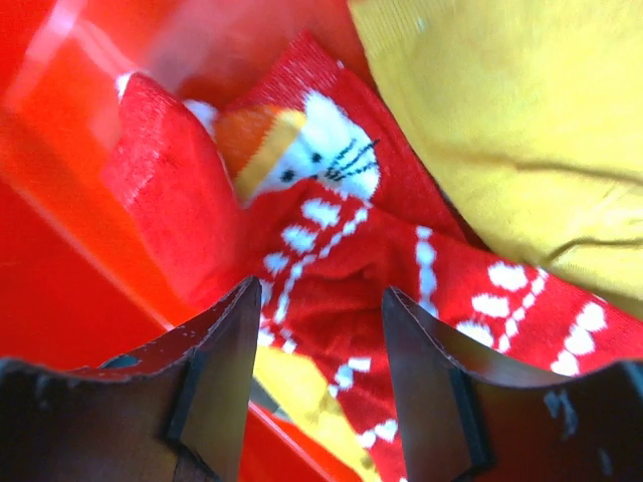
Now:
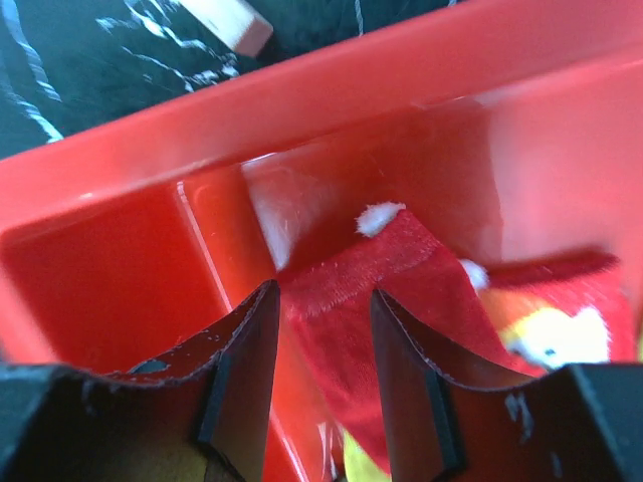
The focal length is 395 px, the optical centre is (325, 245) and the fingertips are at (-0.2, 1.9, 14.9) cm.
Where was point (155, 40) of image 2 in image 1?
out of view
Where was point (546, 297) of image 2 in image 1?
[267, 102]
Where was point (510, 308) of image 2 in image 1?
[248, 128]
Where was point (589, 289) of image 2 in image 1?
[294, 73]
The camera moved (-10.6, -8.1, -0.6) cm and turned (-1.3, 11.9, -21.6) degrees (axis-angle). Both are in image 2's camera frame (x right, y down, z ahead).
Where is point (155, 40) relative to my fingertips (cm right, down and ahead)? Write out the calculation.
In image 1: out of view, so can't triangulate
Depth by eye ~ 13.9 cm
Right of the camera = (x - centre x) * depth / focal length = (155 - 325) * 13.9 / 395 = -6.0 cm
Down from the camera = (y - centre y) * depth / focal length = (40 - 245) * 13.9 / 395 = -7.2 cm
From the fingertips = (right, down, depth) - fingertips = (-6.0, -7.2, 13.9) - (-0.2, 1.9, 14.9) = (-5.8, -9.1, -1.0) cm
Would closing now pinch that exact spot? no
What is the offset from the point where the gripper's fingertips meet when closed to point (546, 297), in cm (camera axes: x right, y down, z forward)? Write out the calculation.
In image 1: (267, 102)
Lens distortion: small
Without the rotation = (267, 102) rotated by (1.3, -11.9, 21.6) degrees = (243, 59)
Disparity in x = 243 - 546 = -303 px
Pixels from centre = 243 - 325 = -82 px
Depth = (focal length * move right - pixels from centre * move ahead) / disparity = (395 * (-10.6) - (-82) * (-0.6)) / (-303) = (-4187 - 49.2) / (-303) = -4236.2 / (-303) = 14.0 cm
Right of the camera = (x - centre x) * depth / focal length = (546 - 325) * 14.0 / 395 = 7.8 cm
Down from the camera = (y - centre y) * depth / focal length = (297 - 245) * 14.0 / 395 = 1.8 cm
From the fingertips = (right, down, depth) - fingertips = (7.8, 1.8, 14.0) - (-0.2, 1.9, 14.9) = (8.0, -0.1, -0.9) cm
Would closing now pinch that exact spot? no
